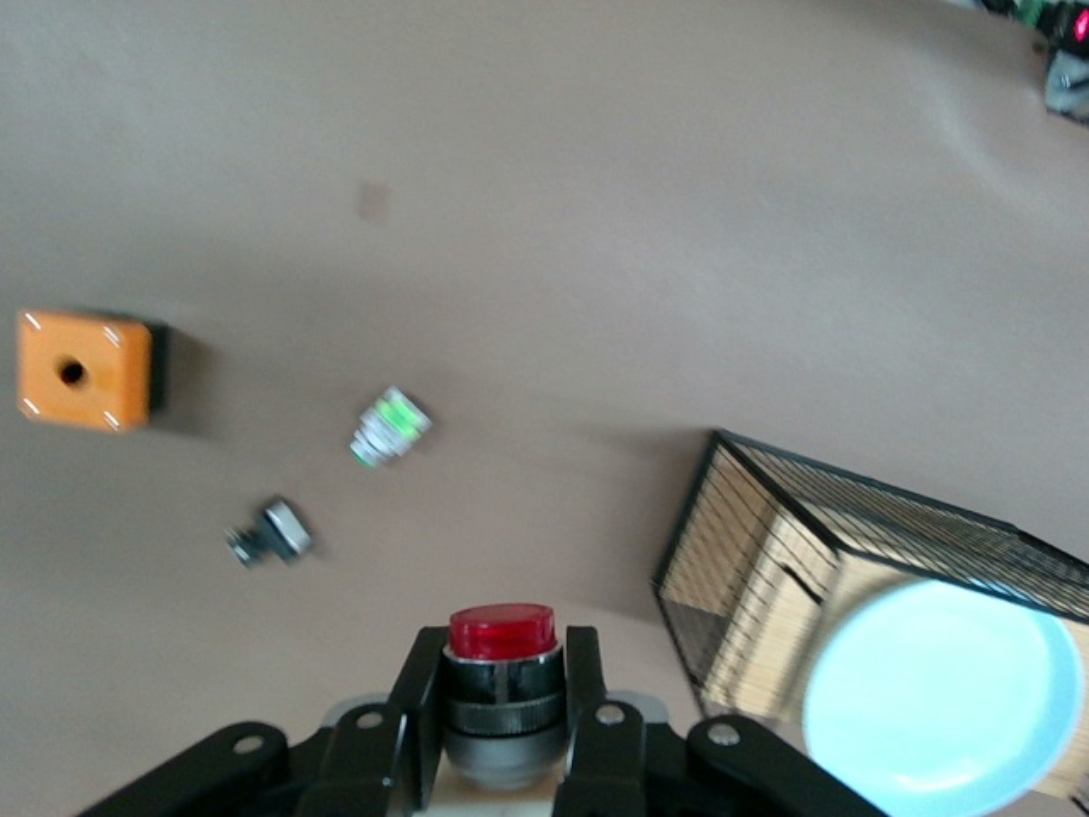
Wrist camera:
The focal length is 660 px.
In the picture, would the red button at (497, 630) be moved right or left to get to the plate at (943, 693)?
=> right
does moving the plate at (943, 693) to the red button mean bringing it closer to the camera or farther from the camera?
=> closer
